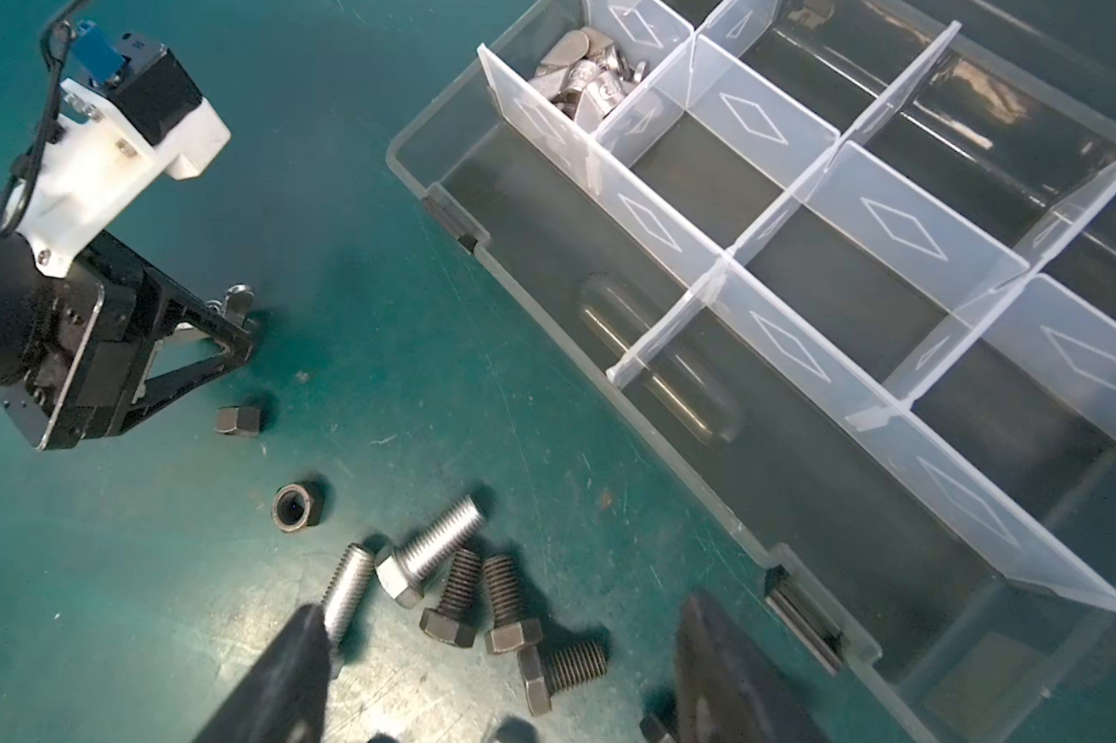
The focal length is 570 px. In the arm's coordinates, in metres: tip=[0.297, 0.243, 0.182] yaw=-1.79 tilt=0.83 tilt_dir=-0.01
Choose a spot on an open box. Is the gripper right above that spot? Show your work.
Open box: pixel (836, 508)
Spot straight below the gripper: (564, 584)
Offset right in the picture ~ 0.112 m
Offset up in the picture ~ 0.029 m
Picture right, in the arm's axes = (cos(yaw), sin(yaw)) = (cos(-1.79), sin(-1.79)) = (-0.217, -0.976)
Picture up, in the arm's axes = (-sin(yaw), cos(yaw)) = (0.976, -0.217)
Move = offset right * picture right + offset up * picture up = 0.112 * (-0.217, -0.976) + 0.029 * (0.976, -0.217) = (0.004, -0.116) m
New position = tip + move = (0.297, 0.243) + (0.004, -0.116) = (0.301, 0.127) m
Distance to move = sqrt(0.004**2 + (-0.116)**2) = 0.116 m
Lined up (within 0.02 m)? 0.116 >= 0.02, so no
